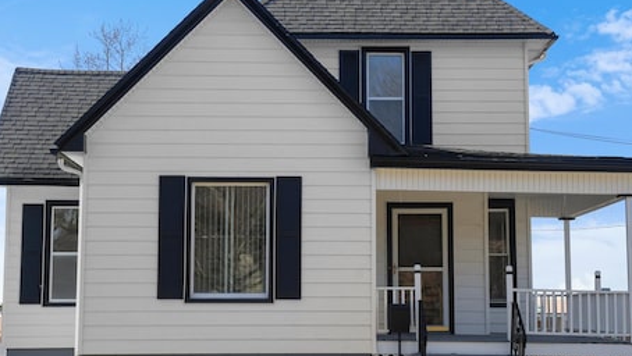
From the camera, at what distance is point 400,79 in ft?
50.4

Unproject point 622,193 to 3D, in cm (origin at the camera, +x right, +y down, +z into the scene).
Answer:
(461, 24, 1302)

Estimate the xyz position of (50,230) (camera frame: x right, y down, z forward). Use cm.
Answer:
(-465, 92, 1537)

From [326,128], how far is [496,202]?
169 inches

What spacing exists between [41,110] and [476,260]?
29.2 ft

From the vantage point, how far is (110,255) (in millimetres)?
12141

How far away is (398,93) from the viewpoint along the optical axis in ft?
50.2

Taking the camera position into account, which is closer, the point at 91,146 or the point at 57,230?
the point at 91,146

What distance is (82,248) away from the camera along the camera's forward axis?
12.1 metres

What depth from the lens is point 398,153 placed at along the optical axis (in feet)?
40.6

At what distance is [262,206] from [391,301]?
3232mm

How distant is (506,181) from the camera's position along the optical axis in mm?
12931

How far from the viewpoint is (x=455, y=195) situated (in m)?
14.8

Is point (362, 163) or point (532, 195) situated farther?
point (532, 195)

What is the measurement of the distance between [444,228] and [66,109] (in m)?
7.85

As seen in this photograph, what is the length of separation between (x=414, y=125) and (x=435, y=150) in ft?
5.67

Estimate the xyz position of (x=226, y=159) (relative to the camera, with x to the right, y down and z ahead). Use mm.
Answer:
(-1271, -267, 12353)

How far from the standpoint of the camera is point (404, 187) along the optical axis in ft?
41.9

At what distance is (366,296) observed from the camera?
12221 millimetres

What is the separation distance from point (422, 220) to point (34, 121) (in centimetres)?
770
